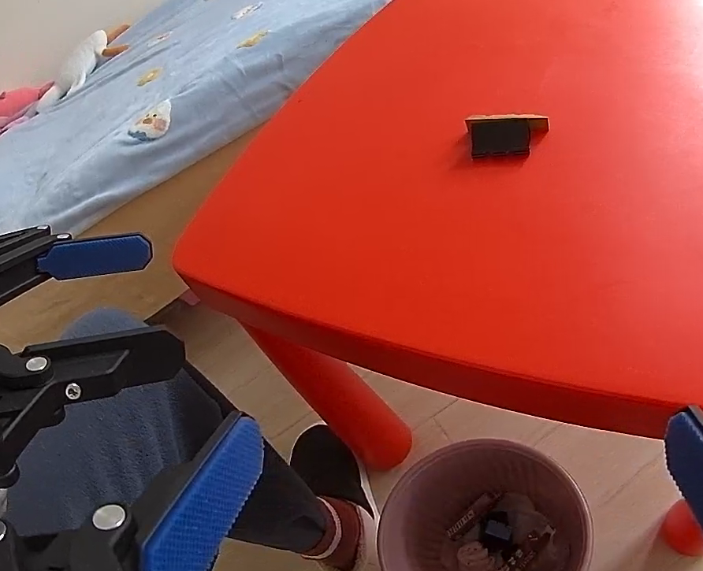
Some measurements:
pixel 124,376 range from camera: 135 mm
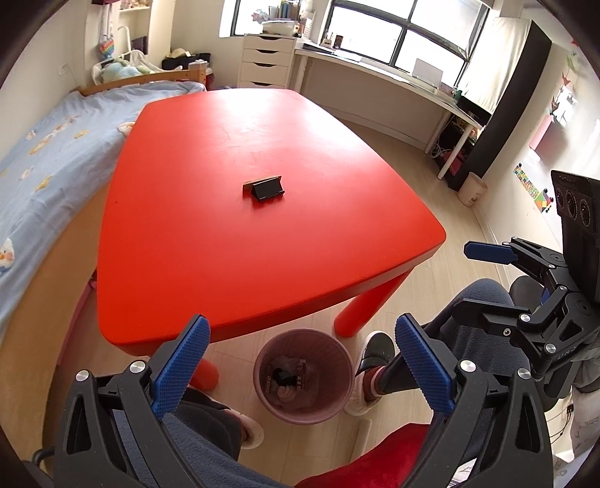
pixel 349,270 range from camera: 258 mm
